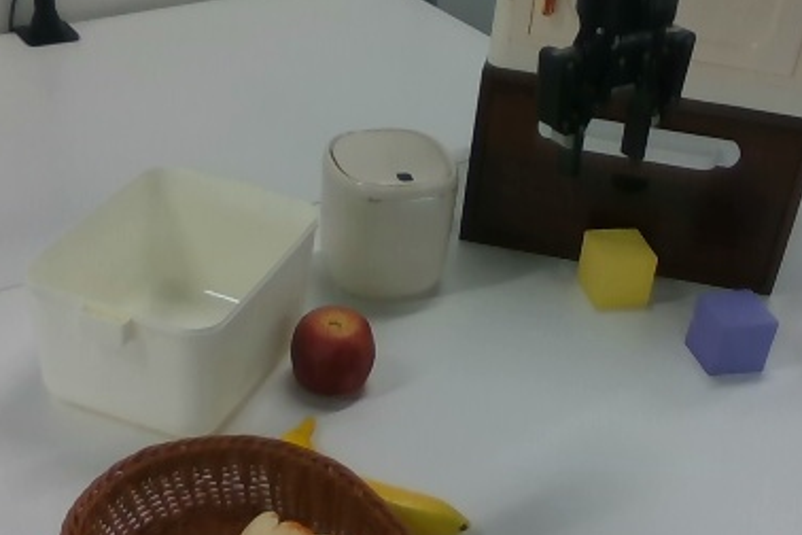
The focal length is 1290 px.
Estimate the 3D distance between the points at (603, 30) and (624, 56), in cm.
2.6
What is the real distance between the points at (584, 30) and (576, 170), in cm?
10.9
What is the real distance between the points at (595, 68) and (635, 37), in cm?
4.0
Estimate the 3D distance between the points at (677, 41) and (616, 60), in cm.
7.7
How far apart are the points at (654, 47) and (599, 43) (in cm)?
5.9
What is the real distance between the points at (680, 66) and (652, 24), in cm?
8.6
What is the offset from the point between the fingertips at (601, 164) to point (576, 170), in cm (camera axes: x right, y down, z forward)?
-2.4, 0.8, -3.0
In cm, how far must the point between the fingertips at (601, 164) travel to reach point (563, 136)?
5.3
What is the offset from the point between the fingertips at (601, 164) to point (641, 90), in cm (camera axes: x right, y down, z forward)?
2.8, -5.5, -2.4
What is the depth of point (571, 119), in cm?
97.2
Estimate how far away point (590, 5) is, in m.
0.937
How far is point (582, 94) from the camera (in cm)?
97.2
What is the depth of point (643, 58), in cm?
96.9
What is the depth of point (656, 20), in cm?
93.0
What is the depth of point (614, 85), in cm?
96.7
